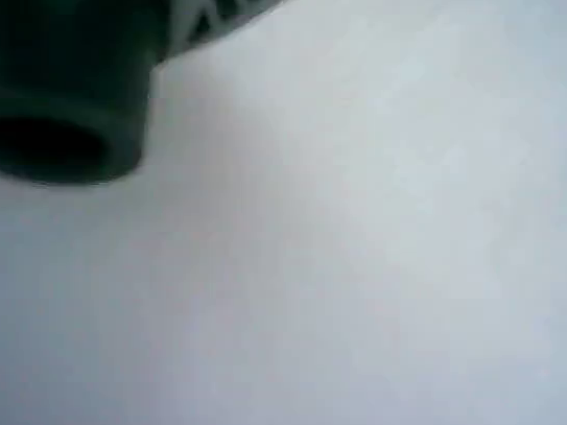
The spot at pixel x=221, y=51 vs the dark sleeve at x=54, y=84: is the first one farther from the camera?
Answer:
Yes
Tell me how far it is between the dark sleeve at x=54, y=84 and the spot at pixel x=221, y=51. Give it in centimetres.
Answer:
7.2 centimetres
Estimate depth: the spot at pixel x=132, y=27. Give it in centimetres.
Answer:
6.2 centimetres
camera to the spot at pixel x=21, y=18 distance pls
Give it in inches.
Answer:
2.2 inches
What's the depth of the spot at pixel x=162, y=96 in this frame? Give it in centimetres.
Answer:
12.8 centimetres
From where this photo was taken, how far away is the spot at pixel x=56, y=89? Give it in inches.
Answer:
2.2 inches
